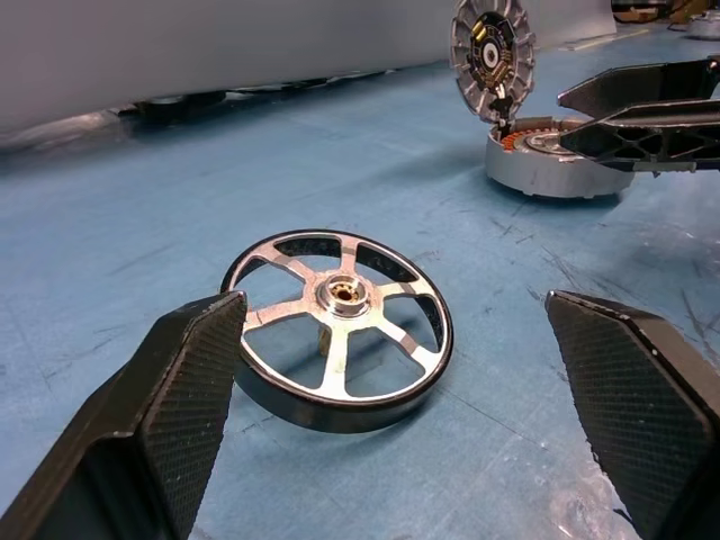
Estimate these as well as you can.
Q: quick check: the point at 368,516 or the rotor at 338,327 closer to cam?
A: point at 368,516
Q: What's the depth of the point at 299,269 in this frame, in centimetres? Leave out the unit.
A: 16
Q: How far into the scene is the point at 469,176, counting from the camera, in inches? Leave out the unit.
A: 13
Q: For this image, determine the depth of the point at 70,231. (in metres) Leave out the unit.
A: 0.27
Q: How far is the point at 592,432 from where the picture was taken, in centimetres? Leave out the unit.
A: 9
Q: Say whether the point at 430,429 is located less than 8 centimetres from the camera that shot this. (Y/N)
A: N.
